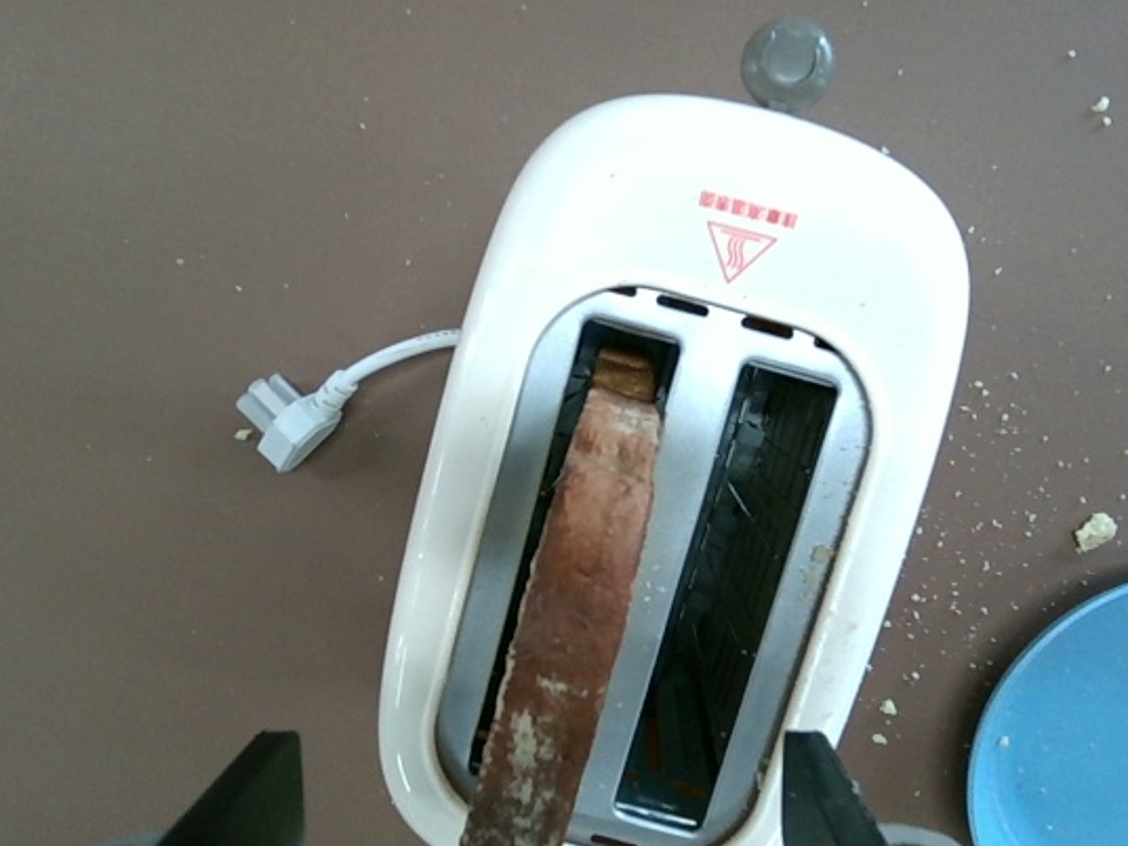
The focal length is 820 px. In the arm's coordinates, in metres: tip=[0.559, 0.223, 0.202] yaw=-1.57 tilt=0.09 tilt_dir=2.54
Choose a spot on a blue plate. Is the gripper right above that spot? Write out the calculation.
Blue plate: pixel (1116, 767)
Spot straight below the gripper: (545, 748)
Offset right in the image ≈ 0.240 m
Offset up in the image ≈ -0.128 m
Image right, in the arm's axes = (cos(yaw), sin(yaw)) = (cos(-1.57), sin(-1.57)) = (0.001, -1.000)
Image up, in the arm's axes = (-sin(yaw), cos(yaw)) = (1.000, 0.001)
Move = offset right × image right + offset up × image up = 0.240 × (0.001, -1.000) + (-0.128) × (1.000, 0.001) = (-0.128, -0.240) m
Goal = tip + move = (0.559, 0.223) + (-0.128, -0.240) = (0.431, -0.017) m
Distance to move = √((-0.128)² + (-0.240)²) = 0.272 m
Lined up (within 0.02 m)? 0.272 ≥ 0.02, so no
